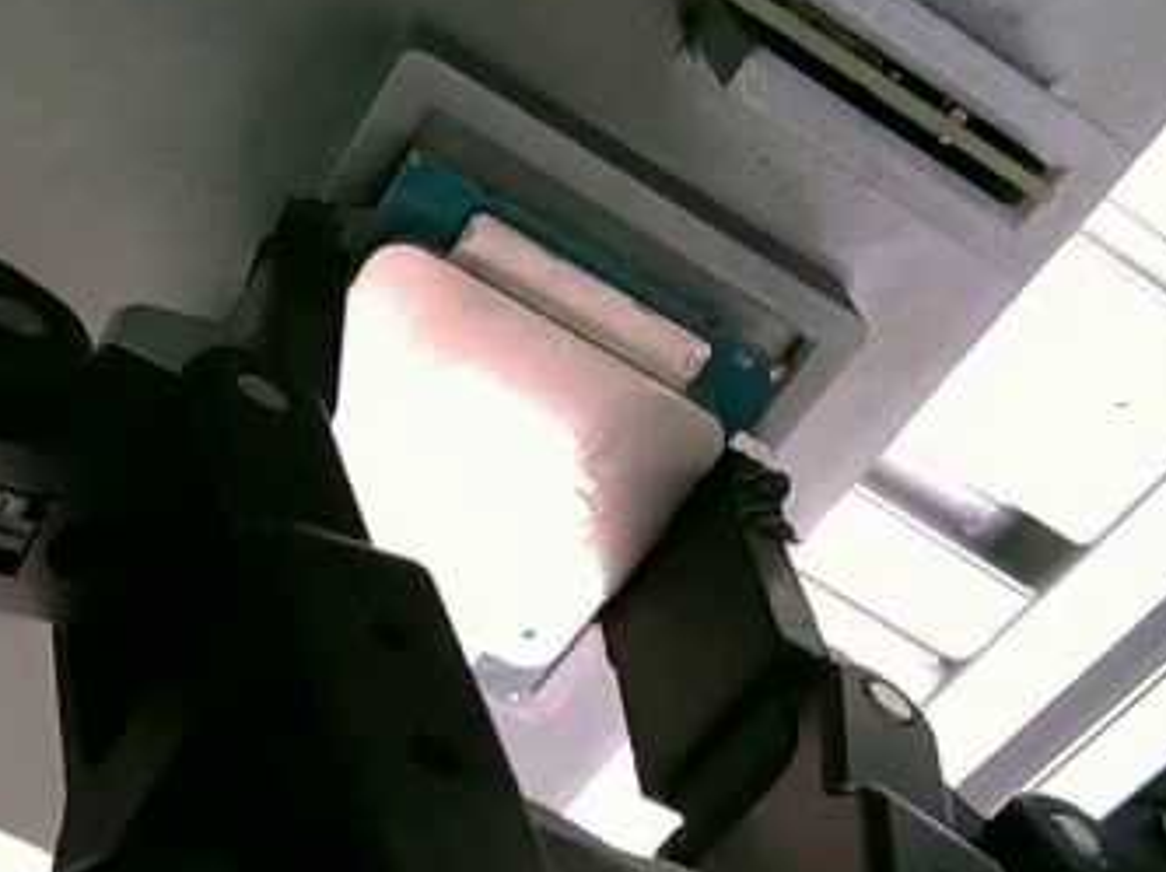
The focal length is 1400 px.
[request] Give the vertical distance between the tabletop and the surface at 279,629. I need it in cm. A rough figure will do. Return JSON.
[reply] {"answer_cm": 9}
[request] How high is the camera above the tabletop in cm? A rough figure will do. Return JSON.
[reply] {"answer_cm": 15}
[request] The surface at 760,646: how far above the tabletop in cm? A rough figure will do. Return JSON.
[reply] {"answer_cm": 5}
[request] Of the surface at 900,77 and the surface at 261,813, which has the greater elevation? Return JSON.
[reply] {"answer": "surface at 261,813"}
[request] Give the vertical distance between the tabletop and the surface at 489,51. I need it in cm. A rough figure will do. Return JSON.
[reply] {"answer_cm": 0}
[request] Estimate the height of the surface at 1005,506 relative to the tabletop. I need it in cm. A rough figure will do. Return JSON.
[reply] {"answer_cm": 0}
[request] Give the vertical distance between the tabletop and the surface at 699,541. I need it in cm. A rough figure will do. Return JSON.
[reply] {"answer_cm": 3}
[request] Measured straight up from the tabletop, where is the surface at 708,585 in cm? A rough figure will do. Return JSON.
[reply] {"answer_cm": 4}
